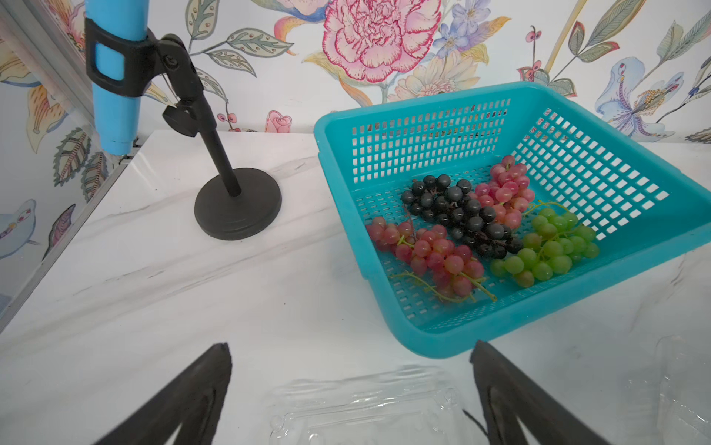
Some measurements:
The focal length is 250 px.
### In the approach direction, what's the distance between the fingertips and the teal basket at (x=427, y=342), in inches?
Roughly 1.7 inches ahead of the tips.

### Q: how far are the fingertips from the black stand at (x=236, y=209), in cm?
27.3 centimeters, roughly.

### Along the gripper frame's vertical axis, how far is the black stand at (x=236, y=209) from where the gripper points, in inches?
It's 1.9 inches down.

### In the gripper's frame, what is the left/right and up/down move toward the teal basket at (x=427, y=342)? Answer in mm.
The gripper should go 47 millimeters right and 47 millimeters down.

